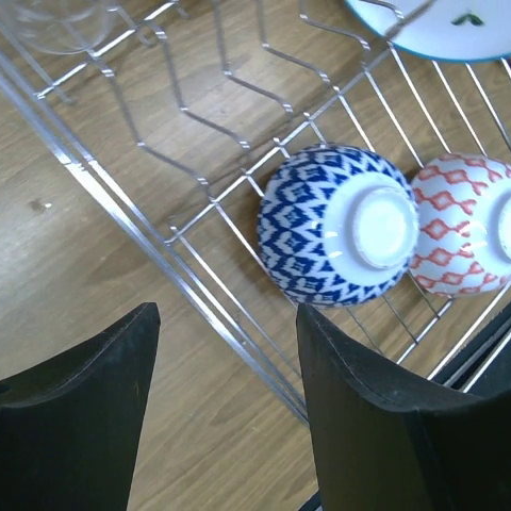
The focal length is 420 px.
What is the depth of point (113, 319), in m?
0.277
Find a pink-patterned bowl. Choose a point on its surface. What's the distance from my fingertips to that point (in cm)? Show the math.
Where the fingertips would meet: at (226, 313), depth: about 14.9 cm
Pink-patterned bowl: at (483, 220), depth: about 28.2 cm
Forward = object depth - fingertip depth = 28.2 - 14.9 = 13.3 cm
Right of the fingertips: about 16.9 cm
Down from the fingertips: about -4.6 cm
Distance = sqrt(forward^2 + right^2 + down^2) = sqrt(13.3^2 + 16.9^2 + (-4.6)^2) = 22.0 cm
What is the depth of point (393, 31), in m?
0.295
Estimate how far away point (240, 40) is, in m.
0.292
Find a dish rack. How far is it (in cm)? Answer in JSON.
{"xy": [365, 95], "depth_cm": 33.0}
